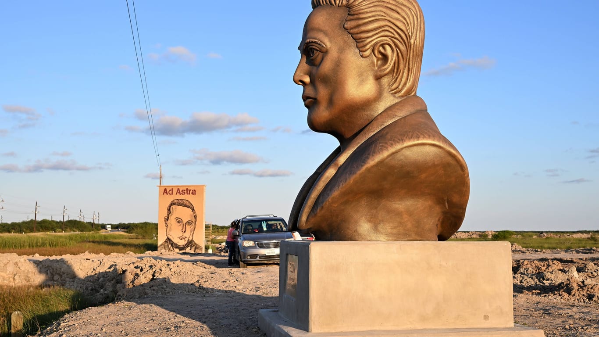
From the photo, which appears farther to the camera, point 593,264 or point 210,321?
point 593,264

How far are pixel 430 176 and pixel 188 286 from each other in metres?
7.02

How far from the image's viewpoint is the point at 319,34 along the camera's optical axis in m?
4.82

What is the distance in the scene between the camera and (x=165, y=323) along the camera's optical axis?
259 inches

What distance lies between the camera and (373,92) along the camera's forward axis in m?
4.75

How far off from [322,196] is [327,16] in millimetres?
1734

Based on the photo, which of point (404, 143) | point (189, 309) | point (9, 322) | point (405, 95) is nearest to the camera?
point (404, 143)

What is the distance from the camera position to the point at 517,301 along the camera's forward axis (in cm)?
893

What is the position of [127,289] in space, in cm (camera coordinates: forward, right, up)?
(1105, -373, -262)

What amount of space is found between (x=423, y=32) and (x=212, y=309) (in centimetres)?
496

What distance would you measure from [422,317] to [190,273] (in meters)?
8.56

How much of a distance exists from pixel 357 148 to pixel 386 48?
3.17ft

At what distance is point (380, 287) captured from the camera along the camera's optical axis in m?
4.21

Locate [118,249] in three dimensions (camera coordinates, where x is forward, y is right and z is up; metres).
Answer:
(24.30, -8.62, -3.86)

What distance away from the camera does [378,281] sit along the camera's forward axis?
421 centimetres

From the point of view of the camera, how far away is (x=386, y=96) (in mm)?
4812

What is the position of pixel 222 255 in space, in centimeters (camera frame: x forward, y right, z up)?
(2264, -340, -385)

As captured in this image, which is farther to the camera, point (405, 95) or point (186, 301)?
point (186, 301)

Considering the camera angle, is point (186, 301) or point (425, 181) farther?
point (186, 301)

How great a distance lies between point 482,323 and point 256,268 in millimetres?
10753

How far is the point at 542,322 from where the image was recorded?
22.6ft

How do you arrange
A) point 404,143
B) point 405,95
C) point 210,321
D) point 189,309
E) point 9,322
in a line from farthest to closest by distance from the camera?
1. point 9,322
2. point 189,309
3. point 210,321
4. point 405,95
5. point 404,143

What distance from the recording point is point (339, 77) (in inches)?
187
